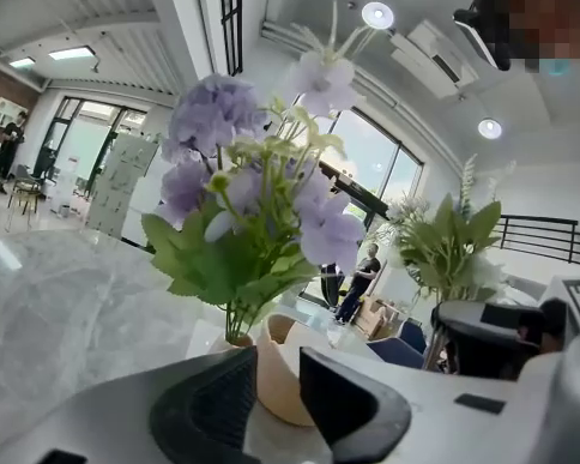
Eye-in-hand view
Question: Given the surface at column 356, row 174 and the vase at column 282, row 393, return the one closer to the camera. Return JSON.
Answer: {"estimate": "vase at column 282, row 393"}

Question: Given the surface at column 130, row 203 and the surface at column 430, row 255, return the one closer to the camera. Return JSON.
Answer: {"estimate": "surface at column 430, row 255"}

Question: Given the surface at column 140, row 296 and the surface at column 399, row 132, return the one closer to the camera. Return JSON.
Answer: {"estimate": "surface at column 140, row 296"}

